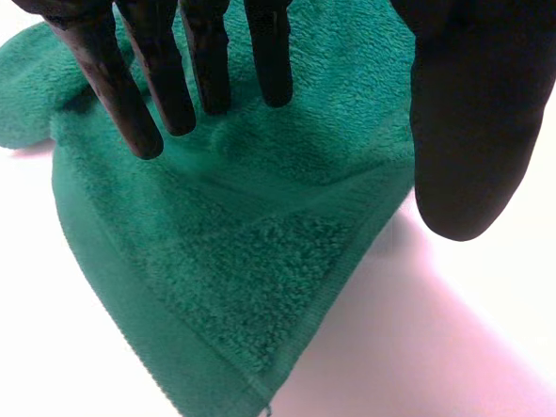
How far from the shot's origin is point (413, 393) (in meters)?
0.167

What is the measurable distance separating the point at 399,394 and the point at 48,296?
208mm

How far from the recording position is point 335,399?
0.561 feet

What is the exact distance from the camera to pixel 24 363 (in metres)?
0.211

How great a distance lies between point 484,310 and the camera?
0.578 ft

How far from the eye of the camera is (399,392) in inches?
6.63

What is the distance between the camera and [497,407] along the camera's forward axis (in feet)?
0.526

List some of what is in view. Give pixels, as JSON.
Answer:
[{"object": "towel", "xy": [254, 259]}]

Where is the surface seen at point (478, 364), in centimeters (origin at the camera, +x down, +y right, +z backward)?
(7.1, 9.1, -16.8)

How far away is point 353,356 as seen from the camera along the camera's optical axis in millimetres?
177

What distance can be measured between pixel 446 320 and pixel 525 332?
0.034 m

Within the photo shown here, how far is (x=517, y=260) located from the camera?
0.182 metres

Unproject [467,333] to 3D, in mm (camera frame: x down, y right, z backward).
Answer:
(59, 88, -174)

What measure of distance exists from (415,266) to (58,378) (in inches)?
8.05

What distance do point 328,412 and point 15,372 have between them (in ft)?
0.588
